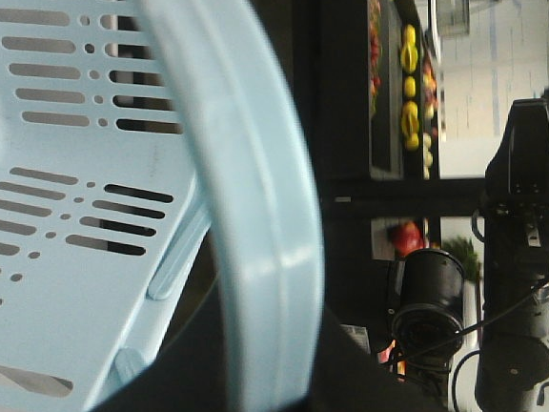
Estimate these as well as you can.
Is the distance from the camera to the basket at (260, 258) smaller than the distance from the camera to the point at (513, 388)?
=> Yes
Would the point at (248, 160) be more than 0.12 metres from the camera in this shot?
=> No
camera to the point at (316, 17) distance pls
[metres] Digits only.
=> 1.07
